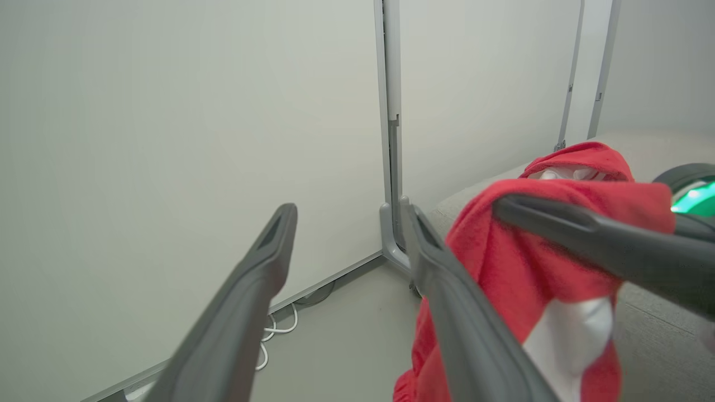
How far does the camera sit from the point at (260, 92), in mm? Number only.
555
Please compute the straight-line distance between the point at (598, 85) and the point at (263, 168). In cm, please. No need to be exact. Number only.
143
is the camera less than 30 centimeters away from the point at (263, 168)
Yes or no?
no
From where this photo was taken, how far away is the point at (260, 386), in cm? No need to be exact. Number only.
59
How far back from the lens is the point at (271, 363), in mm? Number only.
651
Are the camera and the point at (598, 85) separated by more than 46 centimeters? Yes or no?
yes
